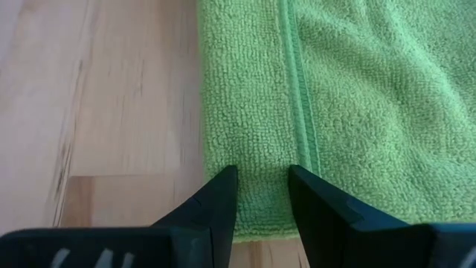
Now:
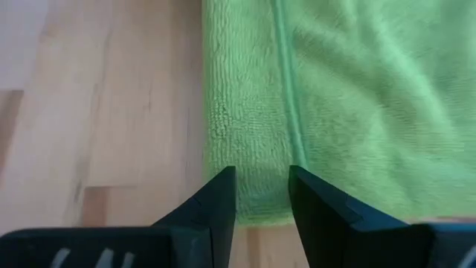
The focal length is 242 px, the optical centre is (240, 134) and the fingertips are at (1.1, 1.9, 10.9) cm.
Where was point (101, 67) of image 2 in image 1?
[86, 45]
